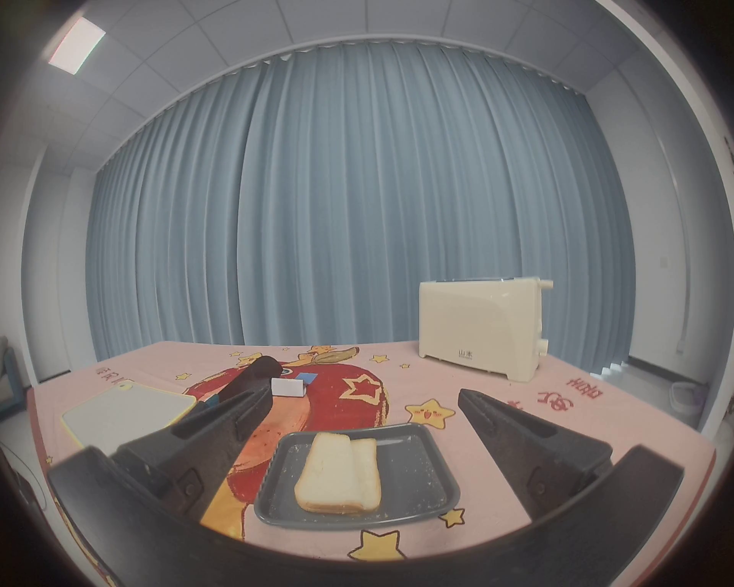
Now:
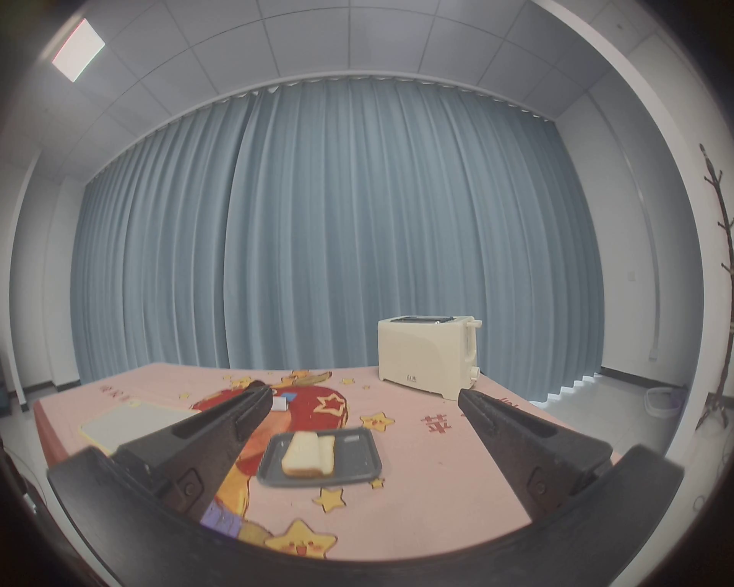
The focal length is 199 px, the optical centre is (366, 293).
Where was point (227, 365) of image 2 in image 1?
[242, 342]
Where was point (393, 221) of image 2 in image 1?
[422, 184]
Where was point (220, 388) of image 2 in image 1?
[225, 368]
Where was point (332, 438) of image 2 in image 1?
[371, 442]
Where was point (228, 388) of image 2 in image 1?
[233, 367]
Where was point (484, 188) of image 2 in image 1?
[518, 154]
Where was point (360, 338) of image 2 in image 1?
[385, 312]
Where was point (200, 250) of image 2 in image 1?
[212, 222]
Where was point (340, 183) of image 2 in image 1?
[362, 144]
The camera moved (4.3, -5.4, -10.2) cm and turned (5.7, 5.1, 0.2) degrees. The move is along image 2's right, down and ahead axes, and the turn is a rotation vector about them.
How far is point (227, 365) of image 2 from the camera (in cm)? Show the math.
In image 1: (242, 342)
Lens distortion: too large to triangulate
Depth by eye ≈ 103.8 cm
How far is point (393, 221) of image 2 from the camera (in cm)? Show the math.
In image 1: (422, 184)
Lens distortion: too large to triangulate
Depth by eye ≈ 109.3 cm
